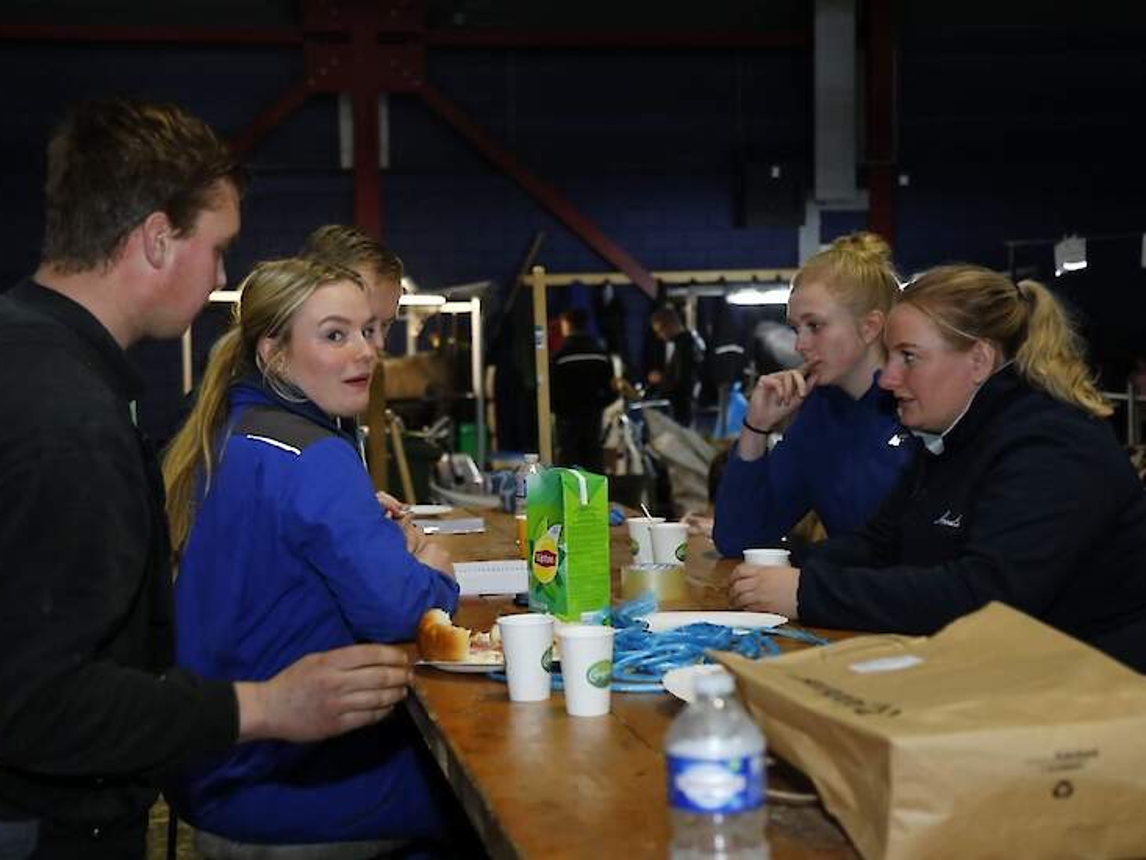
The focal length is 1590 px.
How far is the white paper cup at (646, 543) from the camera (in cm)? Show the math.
Endpoints: (643, 517), (643, 564)
True size ≈ 10.4 cm
Size in pixels = 564 - 517 = 47 px
Depth = focal length * true size / size in pixels = 1590 * 10.4 / 47 = 351.8 cm
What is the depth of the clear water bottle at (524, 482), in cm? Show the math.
Endpoints: (537, 454), (514, 514)
True size ≈ 19.3 cm
Size in pixels = sqrt((537 - 514)^2 + (514 - 454)^2) = 64 px
Depth = focal length * true size / size in pixels = 1590 * 19.3 / 64 = 479.5 cm
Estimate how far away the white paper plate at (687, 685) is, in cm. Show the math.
Endpoints: (679, 700), (717, 663)
True size ≈ 7.0 cm
Size in pixels = sqrt((717 - 679)^2 + (700 - 663)^2) = 53 px
Depth = focal length * true size / size in pixels = 1590 * 7.0 / 53 = 210.0 cm
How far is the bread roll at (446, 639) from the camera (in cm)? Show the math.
Endpoints: (438, 609), (438, 662)
True size ≈ 8.2 cm
Size in pixels = 662 - 609 = 53 px
Depth = focal length * true size / size in pixels = 1590 * 8.2 / 53 = 246.0 cm
